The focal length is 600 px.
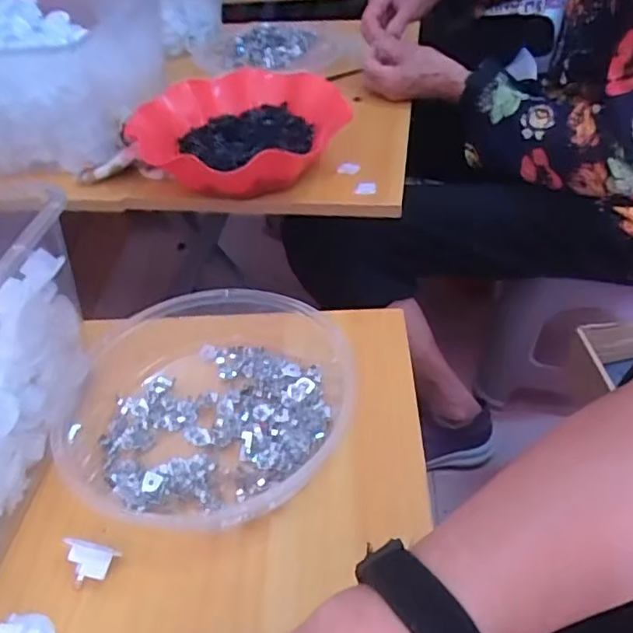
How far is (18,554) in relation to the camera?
1.142ft

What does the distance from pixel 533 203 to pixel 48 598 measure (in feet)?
2.055

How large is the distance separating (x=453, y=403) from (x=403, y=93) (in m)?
0.434

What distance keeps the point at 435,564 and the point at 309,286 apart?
24.90 inches

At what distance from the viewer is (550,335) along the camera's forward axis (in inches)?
35.71

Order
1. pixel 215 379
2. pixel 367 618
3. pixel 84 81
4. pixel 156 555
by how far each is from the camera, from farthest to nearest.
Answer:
pixel 84 81 > pixel 215 379 > pixel 156 555 > pixel 367 618

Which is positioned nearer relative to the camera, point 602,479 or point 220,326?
point 602,479

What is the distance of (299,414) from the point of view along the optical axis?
0.399m

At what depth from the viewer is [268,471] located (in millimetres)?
372

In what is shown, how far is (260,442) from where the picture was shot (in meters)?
0.388

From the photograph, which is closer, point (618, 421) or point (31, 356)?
point (618, 421)

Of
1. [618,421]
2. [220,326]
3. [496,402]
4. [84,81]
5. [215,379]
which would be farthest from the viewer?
[496,402]

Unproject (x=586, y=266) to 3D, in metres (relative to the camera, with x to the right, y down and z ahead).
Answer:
(0.346, -0.064, 0.763)

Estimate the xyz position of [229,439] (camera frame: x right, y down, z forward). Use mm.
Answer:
(-57, 81, 393)

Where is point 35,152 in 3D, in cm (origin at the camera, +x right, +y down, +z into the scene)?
(-32.1, -18.7, 68.0)

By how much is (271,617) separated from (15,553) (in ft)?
0.509

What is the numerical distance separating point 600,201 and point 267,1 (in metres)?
0.925

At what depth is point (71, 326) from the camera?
0.413 m

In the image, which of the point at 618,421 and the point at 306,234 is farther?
the point at 306,234

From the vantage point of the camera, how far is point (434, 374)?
844 mm

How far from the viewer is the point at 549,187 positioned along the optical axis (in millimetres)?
701

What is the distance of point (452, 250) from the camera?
74.6 cm

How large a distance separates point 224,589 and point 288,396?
12.9cm
